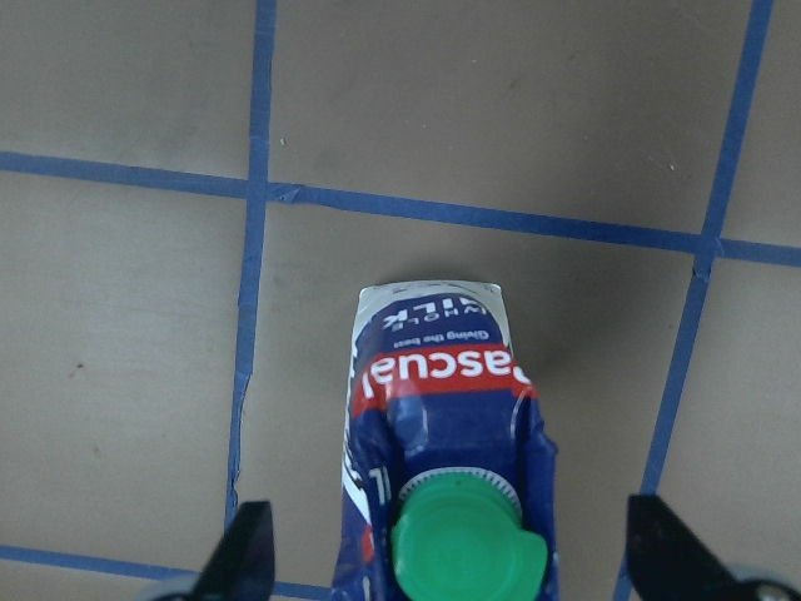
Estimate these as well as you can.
Query: What lateral offset do the fingertips have to make up to be aligned with the green cap @ (463,547)?
Result: right by 0.2cm
